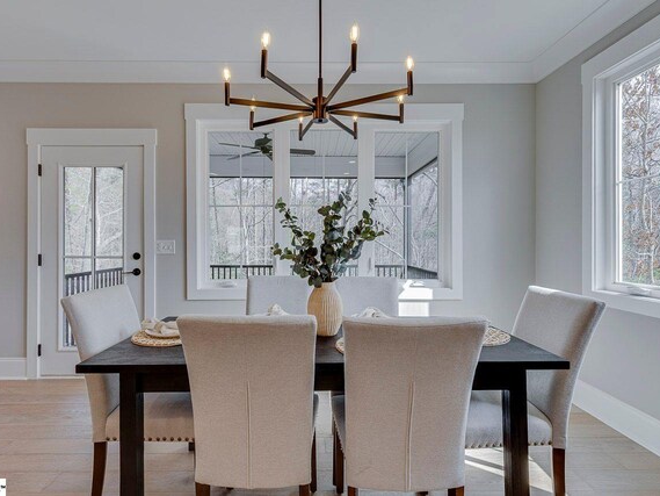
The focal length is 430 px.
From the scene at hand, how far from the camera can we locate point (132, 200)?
3.53m

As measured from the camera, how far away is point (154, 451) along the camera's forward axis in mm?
2389

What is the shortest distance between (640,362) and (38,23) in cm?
430

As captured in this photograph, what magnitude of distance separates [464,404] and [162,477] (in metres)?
1.59

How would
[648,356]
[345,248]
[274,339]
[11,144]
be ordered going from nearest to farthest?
1. [274,339]
2. [345,248]
3. [648,356]
4. [11,144]

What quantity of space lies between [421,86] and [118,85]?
2514 millimetres

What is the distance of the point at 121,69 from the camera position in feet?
11.3

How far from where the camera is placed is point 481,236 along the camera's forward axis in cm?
365

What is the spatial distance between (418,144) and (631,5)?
1.65m

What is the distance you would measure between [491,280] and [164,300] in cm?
275

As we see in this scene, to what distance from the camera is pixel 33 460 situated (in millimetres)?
2238

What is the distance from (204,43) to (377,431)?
2895mm

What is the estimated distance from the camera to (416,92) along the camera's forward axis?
361cm

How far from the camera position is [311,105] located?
74.8 inches

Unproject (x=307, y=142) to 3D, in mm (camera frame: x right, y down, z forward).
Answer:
(-191, -908, 3685)

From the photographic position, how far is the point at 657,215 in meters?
2.48

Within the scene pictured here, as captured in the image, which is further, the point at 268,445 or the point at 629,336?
the point at 629,336

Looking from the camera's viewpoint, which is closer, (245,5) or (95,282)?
(245,5)

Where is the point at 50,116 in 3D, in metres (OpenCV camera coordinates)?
(-2.31, -1.08, 3.50)

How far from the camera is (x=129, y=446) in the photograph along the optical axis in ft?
5.03

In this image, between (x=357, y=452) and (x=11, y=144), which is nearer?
(x=357, y=452)

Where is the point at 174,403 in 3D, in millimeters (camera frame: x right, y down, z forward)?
(-665, 665, 1822)

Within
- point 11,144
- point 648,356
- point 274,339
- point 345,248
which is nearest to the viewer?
point 274,339
